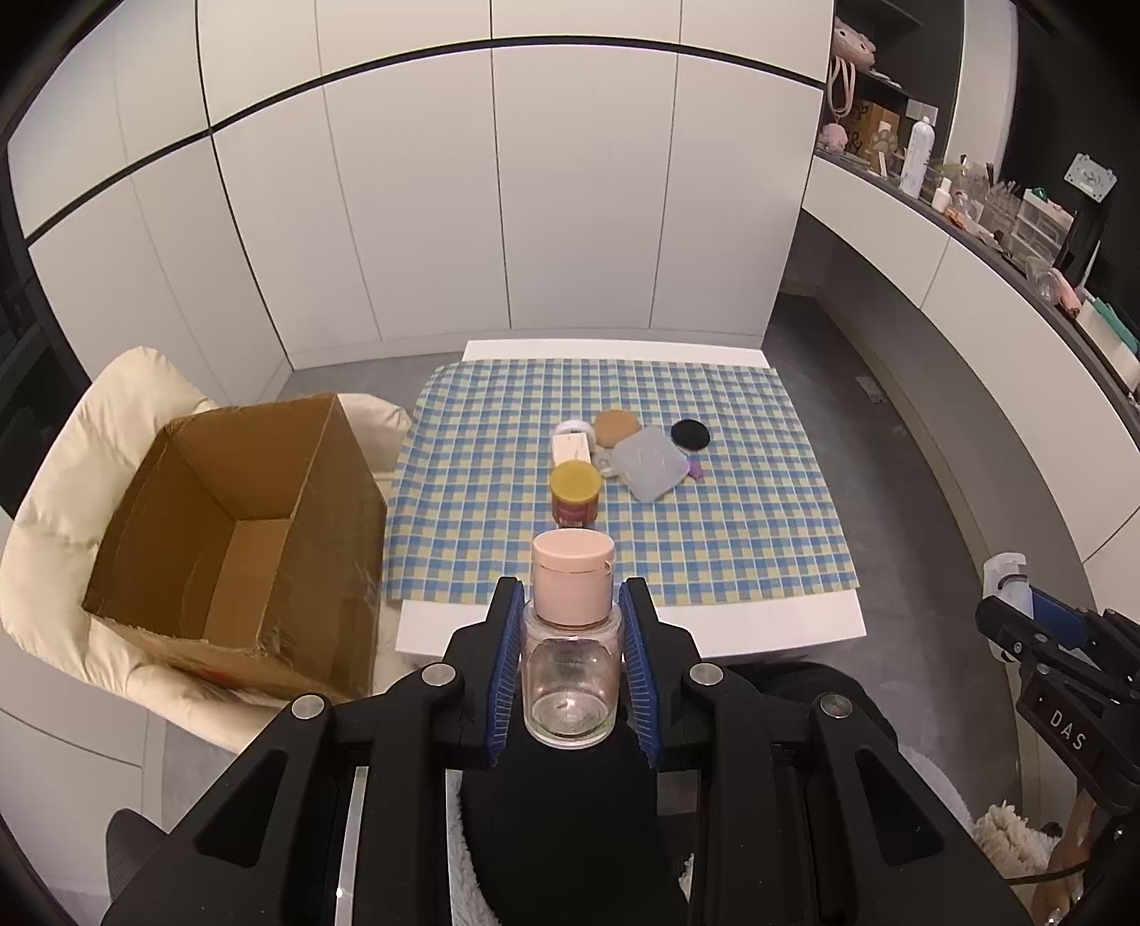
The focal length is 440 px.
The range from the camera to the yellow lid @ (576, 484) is 0.48 m.
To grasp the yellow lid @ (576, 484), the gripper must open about 0.06 m.
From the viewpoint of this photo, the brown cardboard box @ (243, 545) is 0.52 m away.
